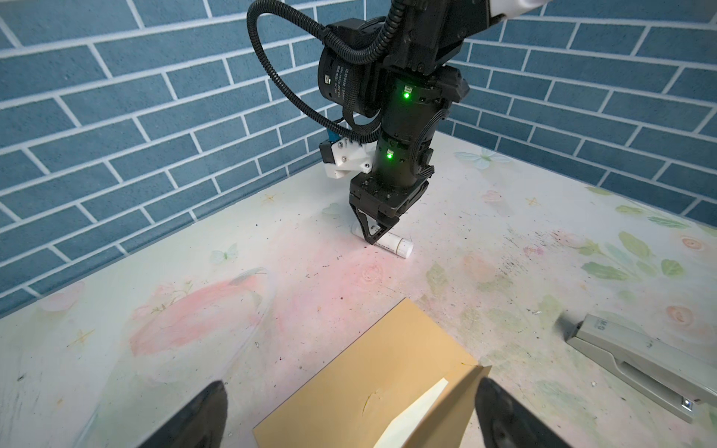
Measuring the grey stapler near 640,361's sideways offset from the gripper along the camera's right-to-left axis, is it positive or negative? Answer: negative
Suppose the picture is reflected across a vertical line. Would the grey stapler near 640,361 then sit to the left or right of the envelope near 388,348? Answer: left
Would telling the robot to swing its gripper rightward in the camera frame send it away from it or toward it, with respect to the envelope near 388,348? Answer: toward it
